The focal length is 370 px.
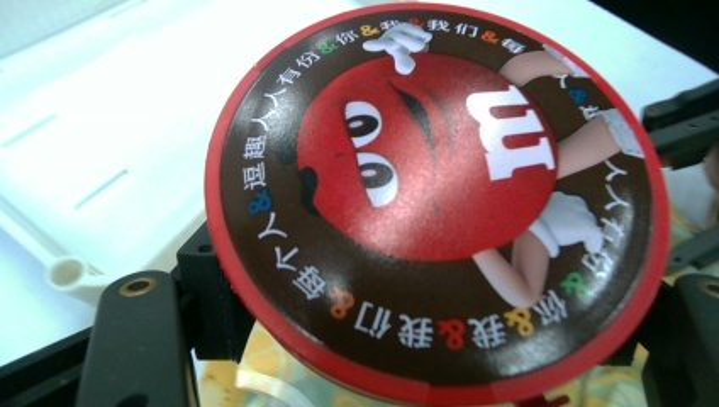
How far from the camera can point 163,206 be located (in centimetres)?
22.5

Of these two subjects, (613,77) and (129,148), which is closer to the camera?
(129,148)

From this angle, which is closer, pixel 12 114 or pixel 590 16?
pixel 12 114

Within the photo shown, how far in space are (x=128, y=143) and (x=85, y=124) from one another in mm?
31

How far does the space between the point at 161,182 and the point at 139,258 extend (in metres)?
0.050

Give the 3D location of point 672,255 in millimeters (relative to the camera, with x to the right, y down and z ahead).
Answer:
(159, 26, 185)

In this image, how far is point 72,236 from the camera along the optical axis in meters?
0.207

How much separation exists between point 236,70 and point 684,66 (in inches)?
18.08

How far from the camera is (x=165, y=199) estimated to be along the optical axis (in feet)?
0.744

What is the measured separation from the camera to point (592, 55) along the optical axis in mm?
375

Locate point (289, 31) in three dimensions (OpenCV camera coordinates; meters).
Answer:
(-0.060, -0.146, 0.311)

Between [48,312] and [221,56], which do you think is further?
[221,56]

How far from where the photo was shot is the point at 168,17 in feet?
0.965

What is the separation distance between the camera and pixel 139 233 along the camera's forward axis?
215mm

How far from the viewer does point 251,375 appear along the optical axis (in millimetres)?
191

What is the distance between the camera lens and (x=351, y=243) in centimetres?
6.5

